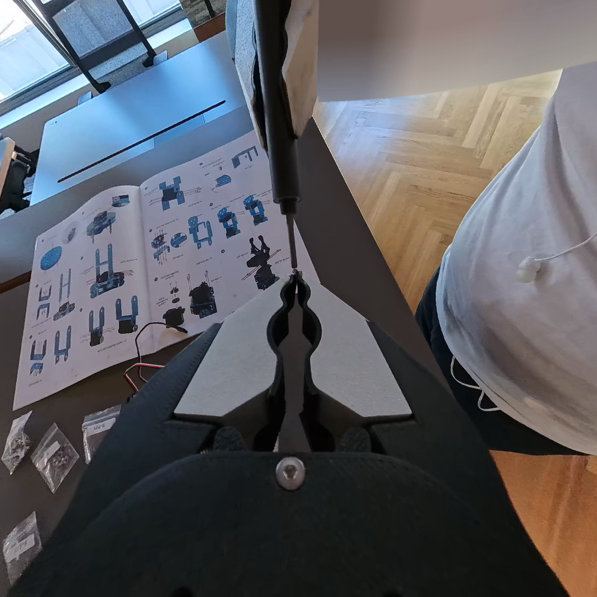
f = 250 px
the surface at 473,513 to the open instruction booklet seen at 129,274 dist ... 391 mm
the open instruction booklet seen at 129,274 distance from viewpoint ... 333 mm
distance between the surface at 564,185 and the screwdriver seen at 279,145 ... 223 mm
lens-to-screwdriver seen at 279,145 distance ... 129 mm
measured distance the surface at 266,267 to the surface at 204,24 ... 2697 mm
